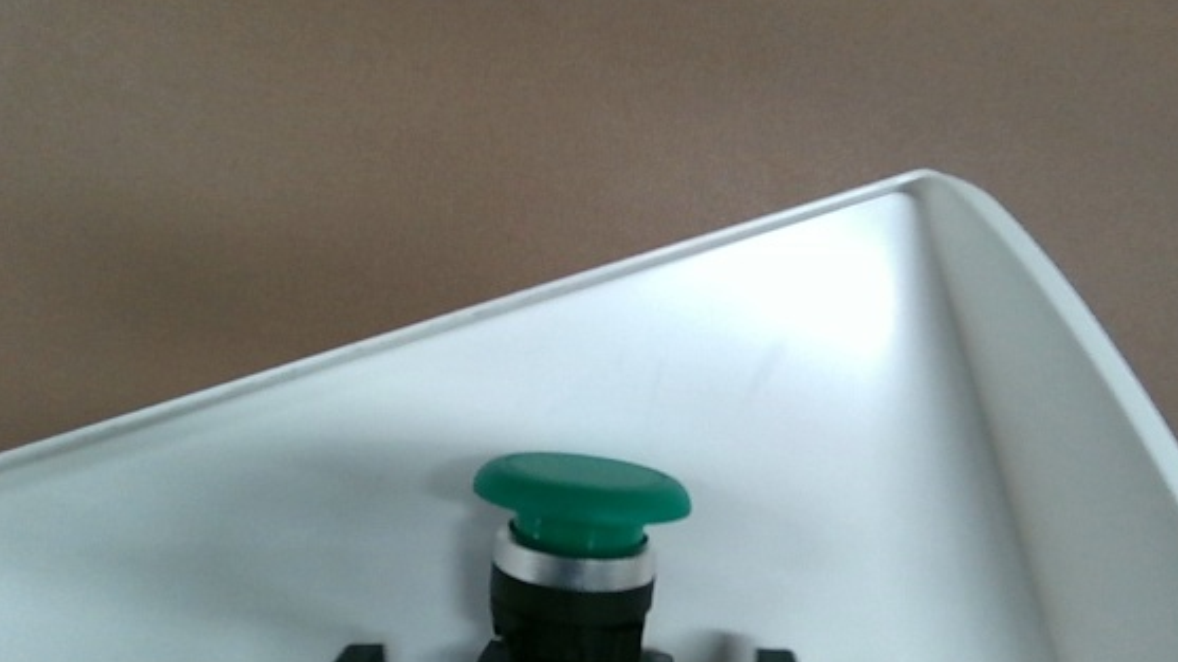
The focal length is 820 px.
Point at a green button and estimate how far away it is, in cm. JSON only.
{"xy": [580, 508], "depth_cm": 15.5}
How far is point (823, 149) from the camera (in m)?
0.23
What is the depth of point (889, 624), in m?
0.19
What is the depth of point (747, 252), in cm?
18.6
